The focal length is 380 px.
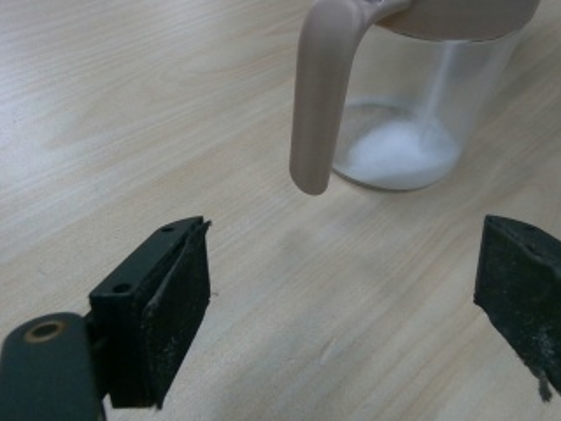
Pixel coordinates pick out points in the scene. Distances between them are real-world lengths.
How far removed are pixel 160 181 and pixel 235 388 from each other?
10.0cm

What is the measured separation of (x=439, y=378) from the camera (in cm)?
12.5

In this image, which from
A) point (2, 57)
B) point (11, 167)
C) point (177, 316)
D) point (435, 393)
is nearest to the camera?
point (177, 316)

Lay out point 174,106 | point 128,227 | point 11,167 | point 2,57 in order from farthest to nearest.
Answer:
point 2,57, point 174,106, point 11,167, point 128,227

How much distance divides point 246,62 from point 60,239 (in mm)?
151

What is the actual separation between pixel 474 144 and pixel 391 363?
0.425 ft

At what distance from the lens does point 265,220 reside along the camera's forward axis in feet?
0.549

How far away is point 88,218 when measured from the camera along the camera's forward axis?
0.551 ft

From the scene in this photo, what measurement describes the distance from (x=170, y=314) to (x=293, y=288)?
7.4cm

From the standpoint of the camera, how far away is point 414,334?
0.135 m

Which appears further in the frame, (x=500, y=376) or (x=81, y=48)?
(x=81, y=48)

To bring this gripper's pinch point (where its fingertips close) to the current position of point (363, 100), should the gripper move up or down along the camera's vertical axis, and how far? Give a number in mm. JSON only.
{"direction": "up", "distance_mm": 49}

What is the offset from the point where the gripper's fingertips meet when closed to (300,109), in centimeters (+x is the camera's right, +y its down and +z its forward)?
(-1.3, -4.0, 1.4)

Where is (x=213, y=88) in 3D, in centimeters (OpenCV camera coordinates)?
(-3.9, -7.2, 22.6)

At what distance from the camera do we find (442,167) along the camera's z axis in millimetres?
171

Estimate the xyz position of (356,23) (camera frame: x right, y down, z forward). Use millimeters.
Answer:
(21, -51, 102)

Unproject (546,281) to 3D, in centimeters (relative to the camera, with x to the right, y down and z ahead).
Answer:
(4.9, 1.3, 6.6)

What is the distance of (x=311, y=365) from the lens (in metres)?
0.129

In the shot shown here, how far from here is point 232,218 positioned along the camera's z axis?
0.168 meters

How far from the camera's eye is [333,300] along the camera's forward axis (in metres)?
0.144

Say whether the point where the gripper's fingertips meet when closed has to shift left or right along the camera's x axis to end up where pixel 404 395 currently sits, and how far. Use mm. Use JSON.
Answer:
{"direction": "right", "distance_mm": 21}

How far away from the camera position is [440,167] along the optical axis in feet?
0.561

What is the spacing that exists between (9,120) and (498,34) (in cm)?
22.8

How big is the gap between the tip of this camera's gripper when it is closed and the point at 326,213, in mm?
59

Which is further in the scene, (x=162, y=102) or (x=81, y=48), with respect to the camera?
(x=81, y=48)

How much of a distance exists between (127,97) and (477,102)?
7.17 inches

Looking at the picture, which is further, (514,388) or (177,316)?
(514,388)
